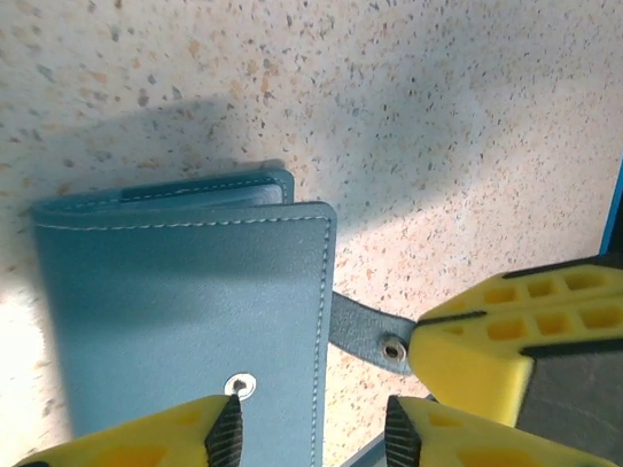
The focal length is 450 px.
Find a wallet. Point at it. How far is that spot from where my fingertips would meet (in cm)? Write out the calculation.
Where the fingertips would meet: at (313, 418), depth ~ 9.3 cm
Wallet: at (188, 288), depth ~ 11.3 cm
Forward = object depth - fingertip depth = 11.3 - 9.3 = 2.0 cm
Right of the fingertips ~ -3.1 cm
Down from the fingertips ~ -2.6 cm
Total distance = sqrt(forward**2 + right**2 + down**2) = sqrt(2.0**2 + (-3.1)**2 + (-2.6)**2) = 4.5 cm
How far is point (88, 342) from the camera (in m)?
0.11
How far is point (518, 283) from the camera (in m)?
0.14
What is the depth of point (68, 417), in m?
0.13
